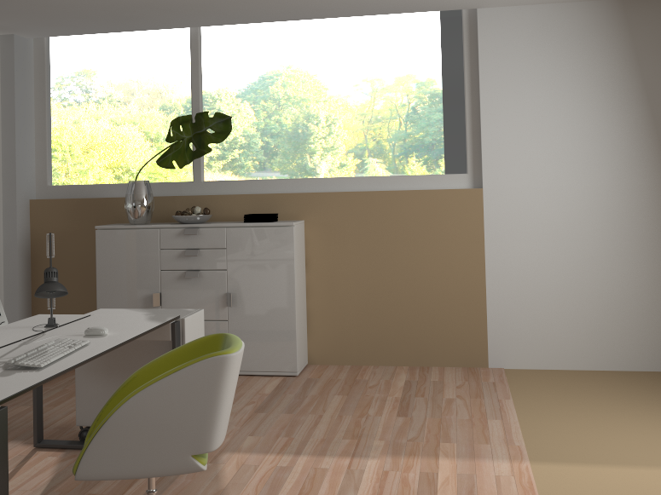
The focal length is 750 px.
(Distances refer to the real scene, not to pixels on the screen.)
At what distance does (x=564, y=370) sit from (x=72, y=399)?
338cm

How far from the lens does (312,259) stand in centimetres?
574

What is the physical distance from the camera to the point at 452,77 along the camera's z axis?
5.56m

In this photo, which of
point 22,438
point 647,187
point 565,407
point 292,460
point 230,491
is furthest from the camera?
point 647,187

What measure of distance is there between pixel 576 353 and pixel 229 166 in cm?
293

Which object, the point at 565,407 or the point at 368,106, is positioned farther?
the point at 368,106

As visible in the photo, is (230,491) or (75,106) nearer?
(230,491)

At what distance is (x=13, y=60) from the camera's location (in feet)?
19.0

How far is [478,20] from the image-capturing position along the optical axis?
17.7 feet

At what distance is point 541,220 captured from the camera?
214 inches

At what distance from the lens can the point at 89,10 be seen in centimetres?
510

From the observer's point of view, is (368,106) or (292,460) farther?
(368,106)

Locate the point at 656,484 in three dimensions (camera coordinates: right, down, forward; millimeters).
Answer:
(1427, 1030, 3448)

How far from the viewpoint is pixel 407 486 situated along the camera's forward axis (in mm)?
3467

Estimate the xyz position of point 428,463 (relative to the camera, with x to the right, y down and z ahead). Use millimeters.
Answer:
(469, 1028, 3745)

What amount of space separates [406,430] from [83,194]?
11.1ft

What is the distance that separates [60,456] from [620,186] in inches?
157

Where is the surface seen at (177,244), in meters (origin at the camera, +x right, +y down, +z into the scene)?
(-1.12, -0.03, 5.50)

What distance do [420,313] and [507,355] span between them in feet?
2.23

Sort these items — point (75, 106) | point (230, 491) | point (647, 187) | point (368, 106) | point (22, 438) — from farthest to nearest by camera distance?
1. point (75, 106)
2. point (368, 106)
3. point (647, 187)
4. point (22, 438)
5. point (230, 491)

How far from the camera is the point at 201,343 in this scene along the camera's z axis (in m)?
2.82

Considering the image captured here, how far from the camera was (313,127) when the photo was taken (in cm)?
576

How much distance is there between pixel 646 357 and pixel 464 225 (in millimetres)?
1543
